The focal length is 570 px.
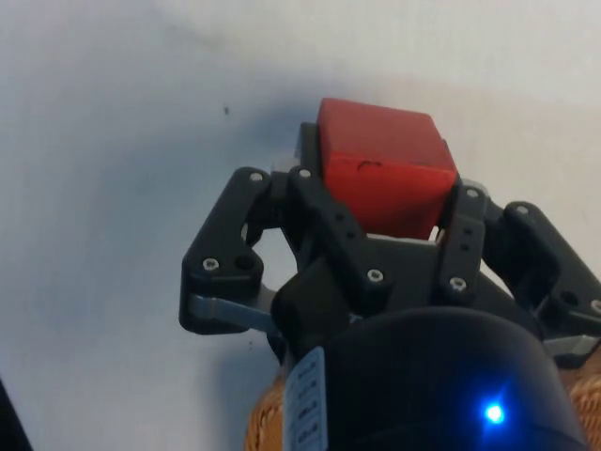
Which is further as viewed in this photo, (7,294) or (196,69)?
(7,294)

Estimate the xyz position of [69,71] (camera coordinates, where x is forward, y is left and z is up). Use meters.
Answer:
(0.281, 0.114, 0.080)

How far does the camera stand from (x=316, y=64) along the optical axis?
28.8 cm

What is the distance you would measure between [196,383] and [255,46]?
26.4 cm

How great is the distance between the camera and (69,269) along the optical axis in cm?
35.8

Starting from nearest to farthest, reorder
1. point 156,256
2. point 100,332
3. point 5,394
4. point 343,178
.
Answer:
point 343,178, point 156,256, point 100,332, point 5,394

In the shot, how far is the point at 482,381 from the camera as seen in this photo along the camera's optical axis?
4.14 inches

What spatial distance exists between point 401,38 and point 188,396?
1.010 feet

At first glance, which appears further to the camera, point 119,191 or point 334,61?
point 119,191

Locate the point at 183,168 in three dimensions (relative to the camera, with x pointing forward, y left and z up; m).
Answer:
(0.320, 0.066, 0.037)

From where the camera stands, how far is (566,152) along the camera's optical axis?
33.2cm

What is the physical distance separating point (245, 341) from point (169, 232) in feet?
0.359

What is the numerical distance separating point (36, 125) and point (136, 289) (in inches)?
4.84

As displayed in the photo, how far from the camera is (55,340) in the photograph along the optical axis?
0.396 metres

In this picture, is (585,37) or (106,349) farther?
(106,349)

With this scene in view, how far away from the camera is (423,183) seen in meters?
0.188

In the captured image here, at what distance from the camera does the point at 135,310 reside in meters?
0.384

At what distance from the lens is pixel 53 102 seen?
290 mm

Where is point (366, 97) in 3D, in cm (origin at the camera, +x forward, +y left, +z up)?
(30.1, -3.4, 7.3)

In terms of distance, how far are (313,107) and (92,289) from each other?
0.187m

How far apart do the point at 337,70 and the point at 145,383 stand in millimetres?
276

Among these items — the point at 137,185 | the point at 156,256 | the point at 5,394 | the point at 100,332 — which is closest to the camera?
the point at 137,185

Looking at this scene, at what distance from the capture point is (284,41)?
0.279 meters
